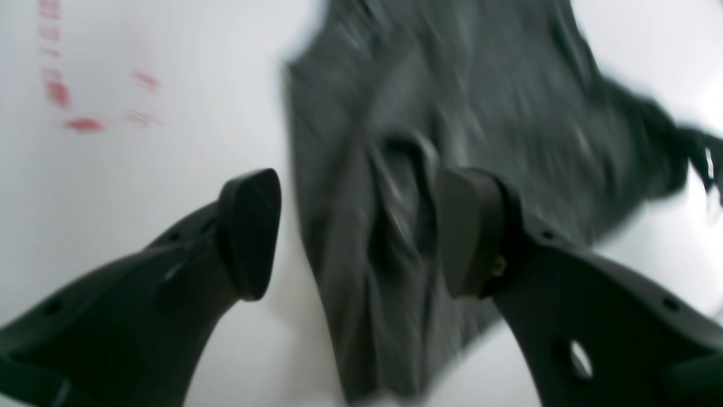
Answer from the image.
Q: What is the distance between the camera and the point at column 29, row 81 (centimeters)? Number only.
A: 29.5
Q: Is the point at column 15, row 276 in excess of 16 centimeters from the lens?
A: yes
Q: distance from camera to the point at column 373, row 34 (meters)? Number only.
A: 0.360
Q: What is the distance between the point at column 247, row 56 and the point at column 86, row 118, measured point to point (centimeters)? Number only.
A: 16.4
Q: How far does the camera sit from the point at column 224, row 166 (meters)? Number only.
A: 0.304
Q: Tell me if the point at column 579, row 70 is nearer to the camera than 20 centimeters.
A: no
